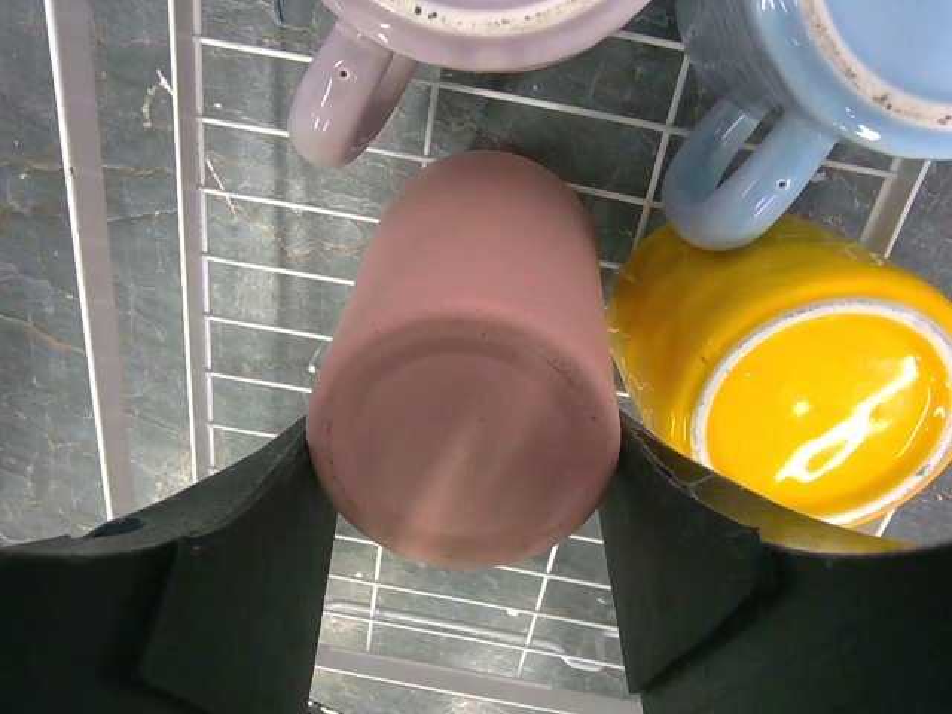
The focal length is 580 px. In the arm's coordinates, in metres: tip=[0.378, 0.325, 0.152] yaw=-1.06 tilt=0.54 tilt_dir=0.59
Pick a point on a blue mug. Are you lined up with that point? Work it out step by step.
Blue mug: at (854, 70)
Going straight down, the gripper lands at: (468, 424)
Error right in the image ≈ 0.080 m
Error up in the image ≈ 0.083 m
Image right, in the arm's axes = (cos(yaw), sin(yaw)) = (cos(-1.06), sin(-1.06)) = (0.489, -0.872)
Image up, in the arm's axes = (-sin(yaw), cos(yaw)) = (0.872, 0.489)
Move = error right * image right + error up * image up = 0.080 * (0.489, -0.872) + 0.083 * (0.872, 0.489) = (0.111, -0.029) m
Goal = tip + move = (0.378, 0.325) + (0.111, -0.029) = (0.489, 0.296) m
Length of the move = sqrt(0.111^2 + (-0.029)^2) = 0.115 m
Lined up (within 0.02 m)? 0.115 >= 0.02, so no
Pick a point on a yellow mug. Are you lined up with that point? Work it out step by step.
Yellow mug: at (784, 360)
Going straight down, the gripper lands at: (468, 424)
Error right in the image ≈ 0.080 m
Error up in the image ≈ 0.017 m
Image right, in the arm's axes = (cos(yaw), sin(yaw)) = (cos(-1.06), sin(-1.06)) = (0.489, -0.872)
Image up, in the arm's axes = (-sin(yaw), cos(yaw)) = (0.872, 0.489)
Move = error right * image right + error up * image up = 0.080 * (0.489, -0.872) + 0.017 * (0.872, 0.489) = (0.054, -0.061) m
Goal = tip + move = (0.378, 0.325) + (0.054, -0.061) = (0.432, 0.264) m
Length of the move = sqrt(0.054^2 + (-0.061)^2) = 0.081 m
Lined up (within 0.02 m)? 0.081 >= 0.02, so no
